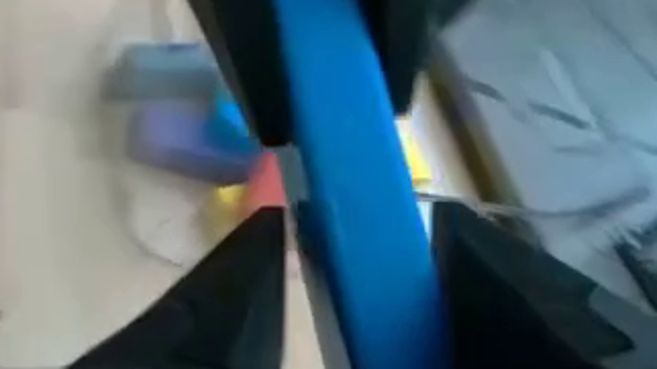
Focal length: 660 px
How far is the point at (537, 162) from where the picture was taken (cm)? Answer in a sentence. The range from the camera to the point at (537, 162) is 49.0 cm.
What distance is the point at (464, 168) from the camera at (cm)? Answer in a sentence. Relative to the camera, the point at (464, 168) sits at a depth of 46.1 cm.
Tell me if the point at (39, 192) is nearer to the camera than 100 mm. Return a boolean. false
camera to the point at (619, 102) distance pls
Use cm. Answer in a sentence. The distance from the camera to the point at (619, 102) is 331.1 cm.
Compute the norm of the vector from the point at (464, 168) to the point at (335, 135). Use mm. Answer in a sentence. The distance from the point at (464, 168) to the point at (335, 135) is 377 mm.
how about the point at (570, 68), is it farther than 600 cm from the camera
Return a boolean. false
